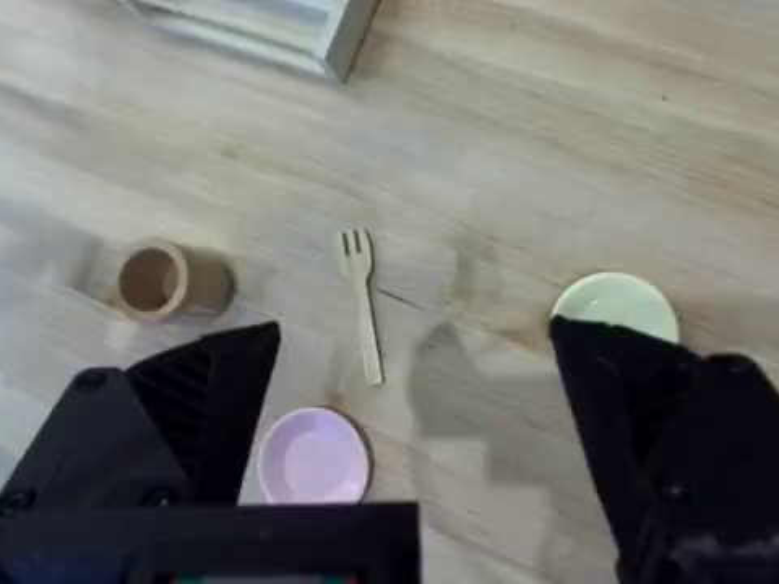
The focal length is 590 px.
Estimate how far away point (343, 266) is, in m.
0.43
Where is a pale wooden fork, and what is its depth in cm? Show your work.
Location: (354, 237)
Edges: (351, 228), (377, 383)
Apparent span = sqrt((377 - 351)^2 + (383 - 228)^2) = 157 px
True span: about 11.3 cm
Distance from the camera = focal length * true span / apparent span = 590 * 11.3 / 157 = 42.5 cm
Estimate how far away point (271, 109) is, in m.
0.46
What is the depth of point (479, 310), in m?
0.41
